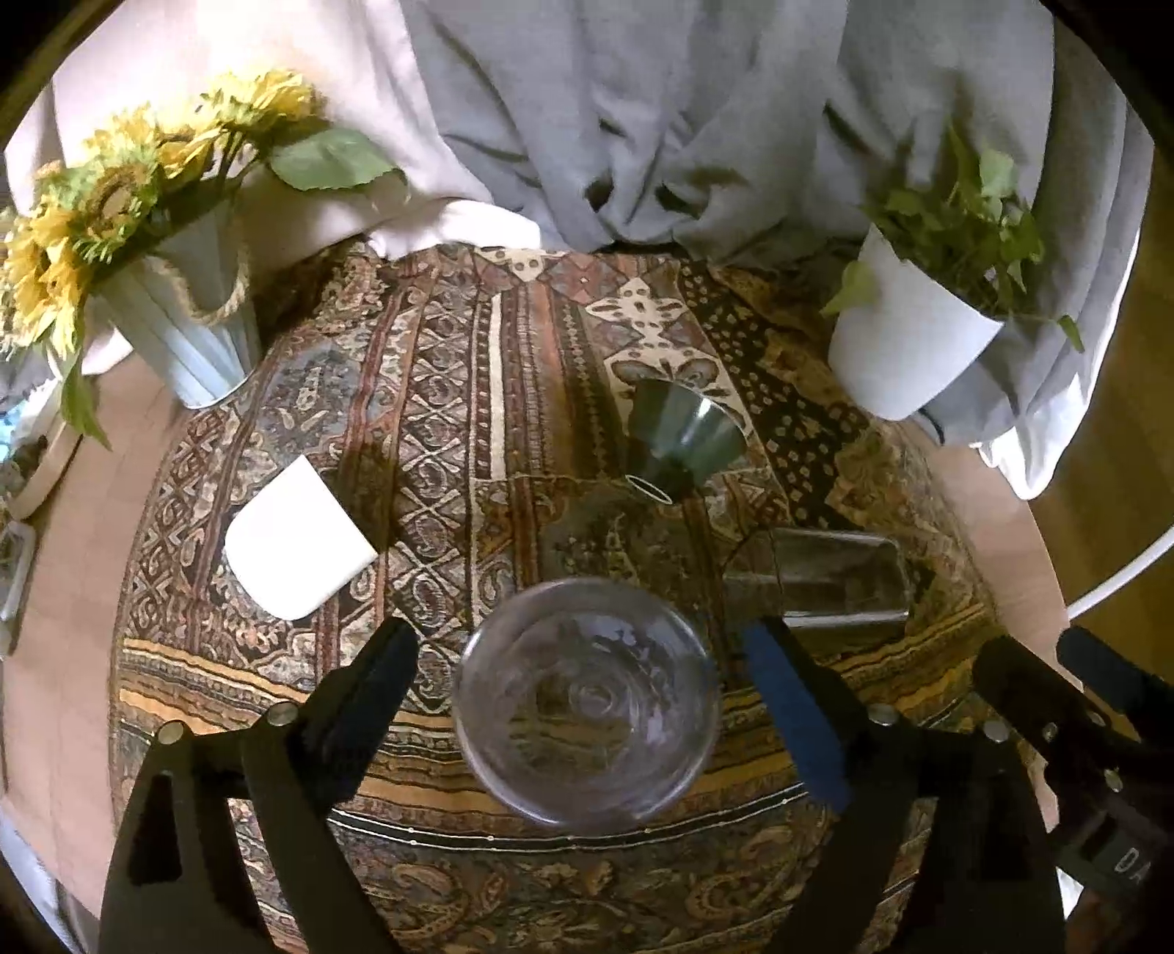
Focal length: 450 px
### If the dark green cup were stacked directly on top of the potted plant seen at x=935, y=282, which way would the dark green cup have to shift sideways in the image: left or right?
Right.

### If the dark green cup tows the potted plant behind it, which way is the pair heading in the image, left or right?
Left.

